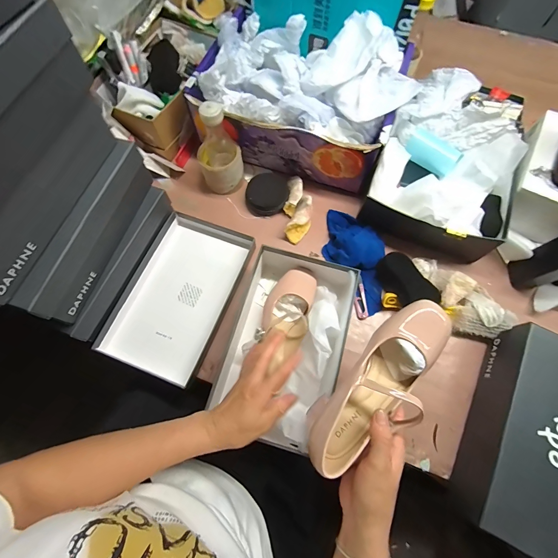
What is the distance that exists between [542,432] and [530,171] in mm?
448

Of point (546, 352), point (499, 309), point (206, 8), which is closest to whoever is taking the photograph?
point (546, 352)

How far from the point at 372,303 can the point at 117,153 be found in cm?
52.2

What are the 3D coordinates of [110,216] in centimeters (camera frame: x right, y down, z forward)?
(-27.4, -10.2, 48.3)

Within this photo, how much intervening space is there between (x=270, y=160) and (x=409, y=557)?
966 mm

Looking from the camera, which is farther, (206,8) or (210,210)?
(206,8)

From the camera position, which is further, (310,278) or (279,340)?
(310,278)

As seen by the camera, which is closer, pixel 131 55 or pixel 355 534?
pixel 355 534

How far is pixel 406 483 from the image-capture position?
2.318 ft

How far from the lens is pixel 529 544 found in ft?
1.200

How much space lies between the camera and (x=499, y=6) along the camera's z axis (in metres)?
1.623

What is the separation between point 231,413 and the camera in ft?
1.246

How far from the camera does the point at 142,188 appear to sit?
1.792ft

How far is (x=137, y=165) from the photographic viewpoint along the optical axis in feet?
1.692

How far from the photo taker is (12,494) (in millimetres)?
274

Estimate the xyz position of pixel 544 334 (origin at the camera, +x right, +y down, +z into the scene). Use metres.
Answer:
(0.401, 0.083, 0.449)

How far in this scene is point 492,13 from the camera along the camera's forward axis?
1.654m

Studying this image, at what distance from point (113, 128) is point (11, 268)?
1.335 ft

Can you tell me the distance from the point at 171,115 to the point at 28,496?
66.1 centimetres

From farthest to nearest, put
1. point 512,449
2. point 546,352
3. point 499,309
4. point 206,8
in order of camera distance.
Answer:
1. point 206,8
2. point 499,309
3. point 546,352
4. point 512,449

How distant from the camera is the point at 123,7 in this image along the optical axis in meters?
0.633

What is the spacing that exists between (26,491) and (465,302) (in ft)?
2.142

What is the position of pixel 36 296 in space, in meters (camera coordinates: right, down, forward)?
(-0.321, 0.023, 0.395)
